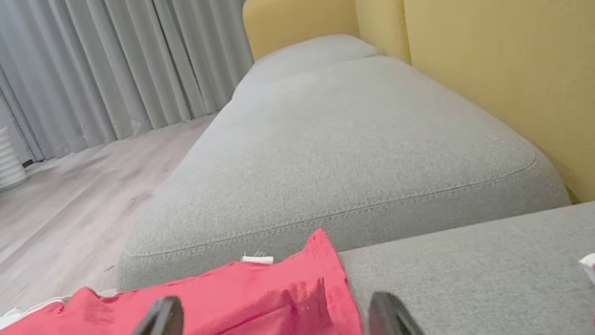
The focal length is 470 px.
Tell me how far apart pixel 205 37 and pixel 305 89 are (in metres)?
2.63

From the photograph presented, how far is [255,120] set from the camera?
3.176ft

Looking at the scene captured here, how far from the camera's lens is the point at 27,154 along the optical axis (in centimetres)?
379.0

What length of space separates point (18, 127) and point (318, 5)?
2.58m

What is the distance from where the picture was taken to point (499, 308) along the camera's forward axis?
0.786 ft

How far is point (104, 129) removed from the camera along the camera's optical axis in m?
3.75

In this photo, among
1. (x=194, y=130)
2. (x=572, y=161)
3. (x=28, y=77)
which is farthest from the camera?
(x=28, y=77)

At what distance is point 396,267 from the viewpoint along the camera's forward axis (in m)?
0.31

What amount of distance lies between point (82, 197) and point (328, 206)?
6.918 ft

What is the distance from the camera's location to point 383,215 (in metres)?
0.53

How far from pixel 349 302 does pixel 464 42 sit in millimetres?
816

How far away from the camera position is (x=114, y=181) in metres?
2.43

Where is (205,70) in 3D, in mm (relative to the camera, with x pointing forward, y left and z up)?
(3649, 684, 699)

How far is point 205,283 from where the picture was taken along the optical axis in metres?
0.36

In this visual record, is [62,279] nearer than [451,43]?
No

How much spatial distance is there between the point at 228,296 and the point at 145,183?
2.03 metres

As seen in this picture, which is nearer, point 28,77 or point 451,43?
point 451,43

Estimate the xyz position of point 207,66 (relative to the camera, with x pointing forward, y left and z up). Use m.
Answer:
(3.641, 0.667, 0.724)

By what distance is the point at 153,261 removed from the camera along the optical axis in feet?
1.81

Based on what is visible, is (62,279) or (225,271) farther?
(62,279)

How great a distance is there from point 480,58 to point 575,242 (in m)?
0.64

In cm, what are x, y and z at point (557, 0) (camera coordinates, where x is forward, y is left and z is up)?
(59.5, -29.4, 18.5)

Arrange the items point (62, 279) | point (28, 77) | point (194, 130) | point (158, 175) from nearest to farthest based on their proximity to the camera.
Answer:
1. point (62, 279)
2. point (158, 175)
3. point (194, 130)
4. point (28, 77)
